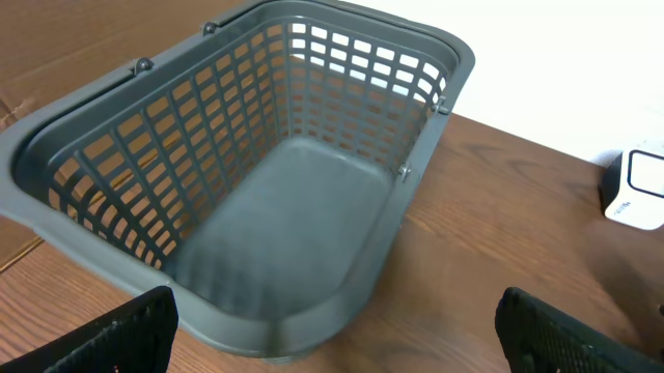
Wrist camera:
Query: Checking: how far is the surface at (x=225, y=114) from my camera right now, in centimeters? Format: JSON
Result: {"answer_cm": 47.0}
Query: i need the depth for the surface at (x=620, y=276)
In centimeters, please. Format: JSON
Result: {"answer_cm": 52.5}
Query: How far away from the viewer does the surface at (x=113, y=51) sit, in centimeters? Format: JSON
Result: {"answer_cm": 49.1}
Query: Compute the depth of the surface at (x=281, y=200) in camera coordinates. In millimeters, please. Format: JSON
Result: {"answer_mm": 555}
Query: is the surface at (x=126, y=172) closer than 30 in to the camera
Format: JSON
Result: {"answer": true}
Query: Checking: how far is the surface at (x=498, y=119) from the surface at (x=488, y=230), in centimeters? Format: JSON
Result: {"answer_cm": 29.7}
